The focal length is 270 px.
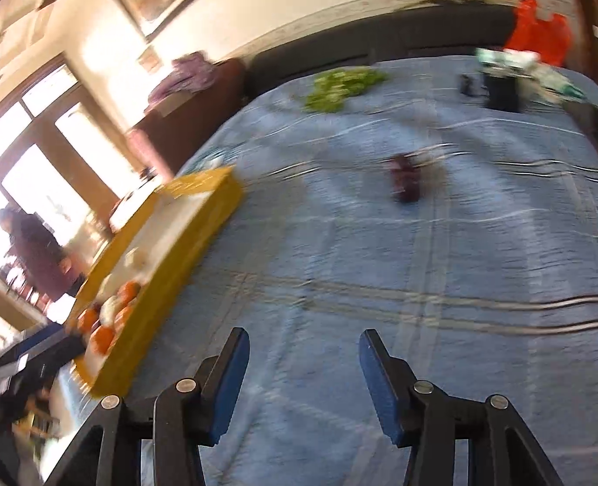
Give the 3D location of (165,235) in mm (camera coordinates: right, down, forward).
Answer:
(-203, -15, 371)

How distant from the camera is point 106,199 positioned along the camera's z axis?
2.553 m

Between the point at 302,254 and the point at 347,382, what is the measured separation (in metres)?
0.115

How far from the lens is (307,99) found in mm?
475

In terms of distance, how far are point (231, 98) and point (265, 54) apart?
1.210 ft

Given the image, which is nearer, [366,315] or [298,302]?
[366,315]

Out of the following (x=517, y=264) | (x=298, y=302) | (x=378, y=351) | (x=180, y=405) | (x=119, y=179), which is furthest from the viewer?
(x=119, y=179)

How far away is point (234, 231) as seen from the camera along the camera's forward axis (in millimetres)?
296

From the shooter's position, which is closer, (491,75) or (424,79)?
(491,75)

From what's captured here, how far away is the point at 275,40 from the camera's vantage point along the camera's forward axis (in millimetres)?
1422

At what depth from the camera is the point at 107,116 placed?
7.874ft

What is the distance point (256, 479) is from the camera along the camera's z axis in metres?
0.114

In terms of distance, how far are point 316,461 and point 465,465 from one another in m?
0.083

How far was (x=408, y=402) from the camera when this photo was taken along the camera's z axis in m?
0.065

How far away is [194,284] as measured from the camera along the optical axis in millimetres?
267

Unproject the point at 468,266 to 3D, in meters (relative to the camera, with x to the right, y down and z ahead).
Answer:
(0.113, 0.013, 0.152)

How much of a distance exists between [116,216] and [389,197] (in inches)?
109.02

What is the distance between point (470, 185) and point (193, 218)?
0.272m

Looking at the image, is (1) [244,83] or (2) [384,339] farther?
(1) [244,83]

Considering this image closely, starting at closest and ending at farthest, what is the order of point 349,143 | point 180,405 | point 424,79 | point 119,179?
point 180,405 < point 349,143 < point 424,79 < point 119,179

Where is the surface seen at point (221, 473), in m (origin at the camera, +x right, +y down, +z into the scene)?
(-0.053, 0.151, 0.122)

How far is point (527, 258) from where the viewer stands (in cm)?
13.0

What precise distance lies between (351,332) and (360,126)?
25.9 cm
